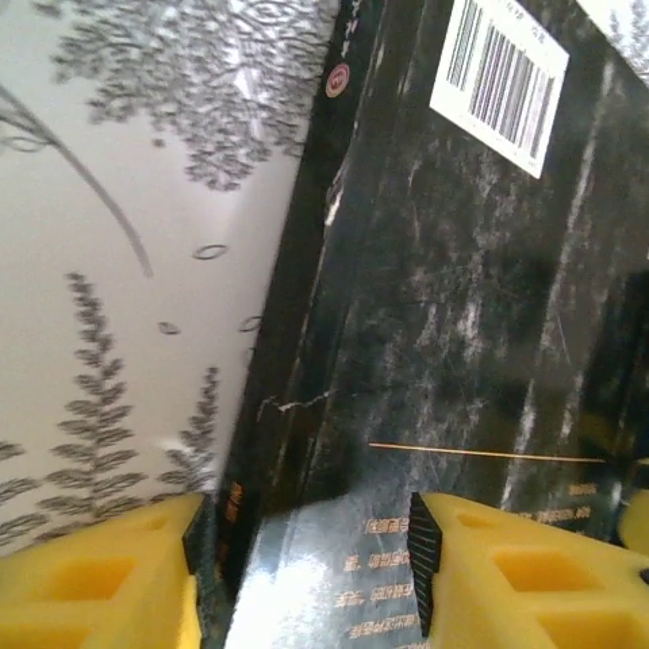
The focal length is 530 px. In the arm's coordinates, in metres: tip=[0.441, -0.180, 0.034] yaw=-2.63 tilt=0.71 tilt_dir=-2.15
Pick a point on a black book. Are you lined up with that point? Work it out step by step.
Black book: at (494, 206)
Spot straight below the gripper: (314, 517)
Error right in the picture: about 0.046 m
Error up in the picture: about 0.056 m
Picture right, in the arm's axes = (cos(yaw), sin(yaw)) = (cos(-2.63), sin(-2.63)) = (-0.872, -0.490)
Picture up, in the arm's axes = (-sin(yaw), cos(yaw)) = (0.490, -0.872)
Move = error right * picture right + error up * picture up = 0.046 * (-0.872, -0.490) + 0.056 * (0.490, -0.872) = (-0.013, -0.071) m
Goal = tip + move = (0.441, -0.180) + (-0.013, -0.071) = (0.428, -0.251) m
Length of the move = sqrt((-0.013)^2 + (-0.071)^2) = 0.072 m
Lined up (within 0.02 m)? 0.072 >= 0.02, so no
